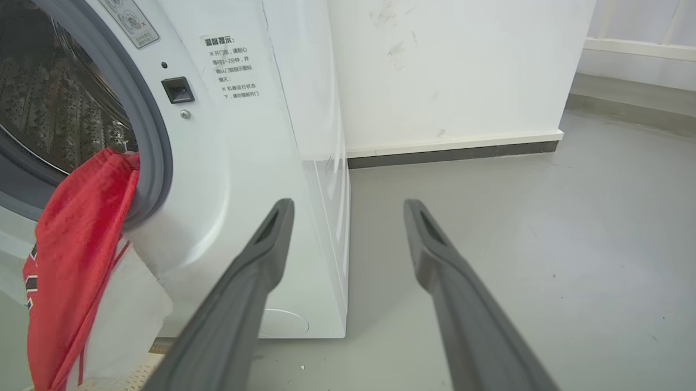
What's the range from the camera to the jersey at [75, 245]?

0.287 meters

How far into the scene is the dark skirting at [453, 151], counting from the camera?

0.916 meters

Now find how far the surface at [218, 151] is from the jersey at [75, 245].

0.194 meters

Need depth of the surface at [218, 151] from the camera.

0.276 meters

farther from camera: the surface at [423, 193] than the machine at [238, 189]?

yes

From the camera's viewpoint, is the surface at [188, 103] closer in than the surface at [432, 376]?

yes

